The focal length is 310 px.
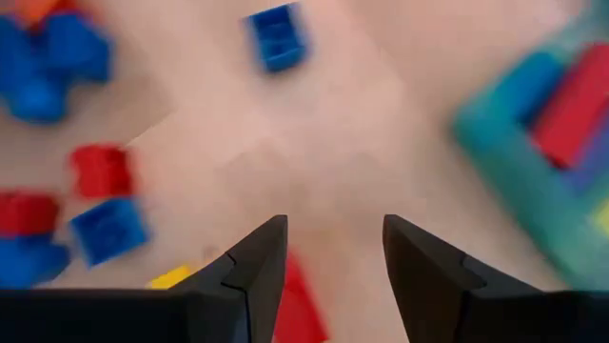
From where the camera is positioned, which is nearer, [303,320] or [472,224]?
[303,320]

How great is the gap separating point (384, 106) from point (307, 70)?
60 millimetres

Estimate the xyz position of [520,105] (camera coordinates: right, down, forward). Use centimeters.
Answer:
(14.3, -4.5, 20.5)

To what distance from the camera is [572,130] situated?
175 millimetres

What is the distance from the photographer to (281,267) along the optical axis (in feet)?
0.30

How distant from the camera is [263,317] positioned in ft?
0.24

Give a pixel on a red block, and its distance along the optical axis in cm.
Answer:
(303, 300), 17.8 cm

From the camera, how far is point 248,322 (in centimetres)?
6.2

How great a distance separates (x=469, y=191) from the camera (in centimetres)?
21.6

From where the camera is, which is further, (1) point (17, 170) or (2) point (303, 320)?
(1) point (17, 170)

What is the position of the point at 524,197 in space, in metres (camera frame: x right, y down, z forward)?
(0.134, 0.015, 0.188)

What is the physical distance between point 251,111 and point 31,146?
149 mm

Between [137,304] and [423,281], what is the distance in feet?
0.21

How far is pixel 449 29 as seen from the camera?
0.22m

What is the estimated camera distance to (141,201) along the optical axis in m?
0.21

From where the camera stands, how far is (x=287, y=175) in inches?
8.33

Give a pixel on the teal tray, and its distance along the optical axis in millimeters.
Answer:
(533, 162), 167 millimeters

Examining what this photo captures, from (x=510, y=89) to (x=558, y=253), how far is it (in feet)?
0.37
